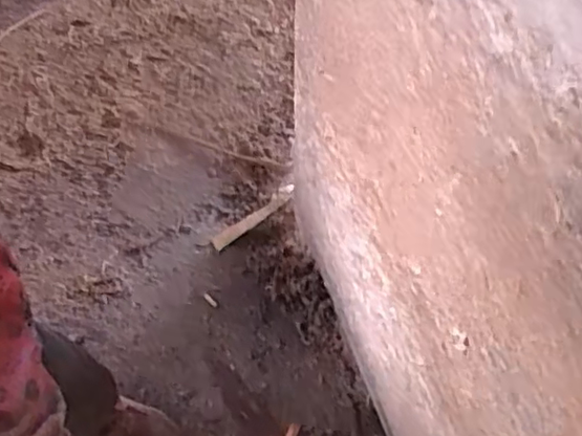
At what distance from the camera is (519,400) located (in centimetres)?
52.6

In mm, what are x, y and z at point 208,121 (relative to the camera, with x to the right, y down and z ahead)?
(-196, -229, 1562)

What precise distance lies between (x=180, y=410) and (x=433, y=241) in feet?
2.89

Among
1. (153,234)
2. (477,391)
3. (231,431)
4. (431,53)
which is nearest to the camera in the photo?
(431,53)

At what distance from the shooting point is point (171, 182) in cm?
150.0

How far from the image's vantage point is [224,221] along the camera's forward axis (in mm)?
1451

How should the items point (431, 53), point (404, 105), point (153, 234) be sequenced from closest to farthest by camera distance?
point (431, 53) → point (404, 105) → point (153, 234)

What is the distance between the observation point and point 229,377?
134.6 cm

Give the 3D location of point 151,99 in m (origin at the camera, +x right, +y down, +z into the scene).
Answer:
(-0.329, -0.281, 1.556)

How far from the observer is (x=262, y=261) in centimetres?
141.0

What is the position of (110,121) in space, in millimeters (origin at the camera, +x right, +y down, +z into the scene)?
(-424, -228, 1545)

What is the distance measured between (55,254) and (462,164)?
116.2 centimetres

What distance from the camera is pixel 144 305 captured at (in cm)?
140.3

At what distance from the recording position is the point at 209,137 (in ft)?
5.06

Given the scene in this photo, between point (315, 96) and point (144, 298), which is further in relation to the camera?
point (144, 298)

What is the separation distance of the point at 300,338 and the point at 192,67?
69.3cm

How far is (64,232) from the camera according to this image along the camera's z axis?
57.81 inches

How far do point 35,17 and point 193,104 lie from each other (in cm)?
48.1

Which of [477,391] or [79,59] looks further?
[79,59]

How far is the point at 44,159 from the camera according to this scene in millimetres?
1534

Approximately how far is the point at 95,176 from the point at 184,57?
1.170 feet

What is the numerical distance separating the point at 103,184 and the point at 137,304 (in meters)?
0.30

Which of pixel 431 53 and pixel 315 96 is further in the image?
pixel 315 96
